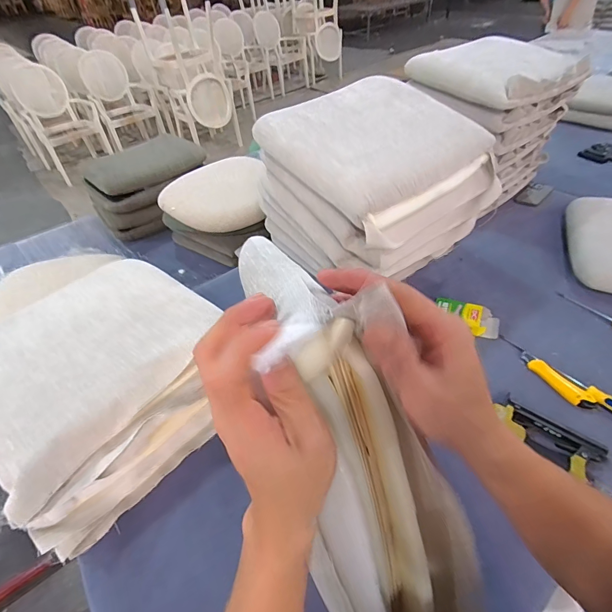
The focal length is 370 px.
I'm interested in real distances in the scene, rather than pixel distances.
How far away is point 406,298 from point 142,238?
1510 mm

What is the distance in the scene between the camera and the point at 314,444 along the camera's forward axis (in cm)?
22.0

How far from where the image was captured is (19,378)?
2.099 ft

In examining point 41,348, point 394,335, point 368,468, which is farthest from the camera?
point 41,348

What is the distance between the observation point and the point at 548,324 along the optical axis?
2.904 ft

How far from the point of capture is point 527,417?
0.687 m

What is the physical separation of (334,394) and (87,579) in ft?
2.016

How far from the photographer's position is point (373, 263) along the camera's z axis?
0.732m

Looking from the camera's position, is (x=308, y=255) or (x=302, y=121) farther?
(x=308, y=255)

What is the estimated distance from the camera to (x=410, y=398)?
0.224 meters

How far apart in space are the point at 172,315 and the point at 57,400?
234 millimetres

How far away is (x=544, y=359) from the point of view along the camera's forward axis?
2.616ft

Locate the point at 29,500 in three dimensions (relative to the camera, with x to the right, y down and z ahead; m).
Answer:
(-0.391, 0.276, 0.517)

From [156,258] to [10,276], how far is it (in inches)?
18.83

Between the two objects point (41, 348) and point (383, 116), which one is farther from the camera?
point (383, 116)

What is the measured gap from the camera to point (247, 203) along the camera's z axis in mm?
1216

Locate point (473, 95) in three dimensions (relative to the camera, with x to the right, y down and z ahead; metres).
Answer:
(0.459, -0.578, 1.003)

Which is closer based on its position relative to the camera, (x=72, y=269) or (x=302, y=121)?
(x=302, y=121)

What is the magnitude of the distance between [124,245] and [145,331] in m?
0.958

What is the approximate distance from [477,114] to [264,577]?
119.3 centimetres

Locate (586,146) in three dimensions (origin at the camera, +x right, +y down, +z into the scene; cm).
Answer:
(118.7, -67.7, 154.6)

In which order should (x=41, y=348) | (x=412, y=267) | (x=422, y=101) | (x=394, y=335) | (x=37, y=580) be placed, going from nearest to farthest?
(x=394, y=335) < (x=41, y=348) < (x=422, y=101) < (x=412, y=267) < (x=37, y=580)

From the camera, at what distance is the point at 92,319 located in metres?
0.744
